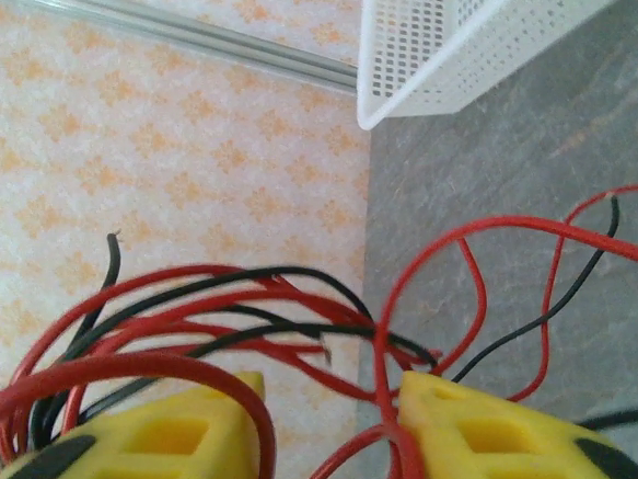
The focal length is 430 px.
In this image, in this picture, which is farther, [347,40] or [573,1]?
[347,40]

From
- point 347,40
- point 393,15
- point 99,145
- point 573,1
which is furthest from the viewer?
point 347,40

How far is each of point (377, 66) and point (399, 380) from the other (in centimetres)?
36.7

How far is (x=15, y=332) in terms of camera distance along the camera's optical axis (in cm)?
57.1

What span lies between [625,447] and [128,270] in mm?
598

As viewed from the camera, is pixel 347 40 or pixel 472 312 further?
pixel 347 40

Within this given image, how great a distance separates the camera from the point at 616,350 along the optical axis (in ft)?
0.864

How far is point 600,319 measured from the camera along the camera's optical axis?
0.276m

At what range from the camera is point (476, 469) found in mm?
56

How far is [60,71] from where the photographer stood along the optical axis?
639mm

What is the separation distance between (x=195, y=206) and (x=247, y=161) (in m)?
0.114

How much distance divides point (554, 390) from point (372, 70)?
0.356 metres

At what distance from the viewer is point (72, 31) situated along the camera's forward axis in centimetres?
65.3

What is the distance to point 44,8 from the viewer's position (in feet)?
2.104

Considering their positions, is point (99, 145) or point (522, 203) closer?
point (522, 203)

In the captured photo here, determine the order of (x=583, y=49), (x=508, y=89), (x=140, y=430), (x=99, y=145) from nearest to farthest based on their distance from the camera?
(x=140, y=430) → (x=583, y=49) → (x=508, y=89) → (x=99, y=145)

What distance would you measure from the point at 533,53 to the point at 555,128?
0.069 meters

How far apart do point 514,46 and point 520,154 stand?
0.294ft

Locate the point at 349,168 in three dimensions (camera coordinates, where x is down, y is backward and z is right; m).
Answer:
(-0.128, -0.766, 0.055)

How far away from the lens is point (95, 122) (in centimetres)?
64.3

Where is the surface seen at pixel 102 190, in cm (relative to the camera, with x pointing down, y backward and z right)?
(-7.2, -63.2, -31.7)

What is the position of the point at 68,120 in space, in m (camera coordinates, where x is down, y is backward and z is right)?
(-0.176, -0.632, -0.368)

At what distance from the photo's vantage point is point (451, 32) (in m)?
0.484
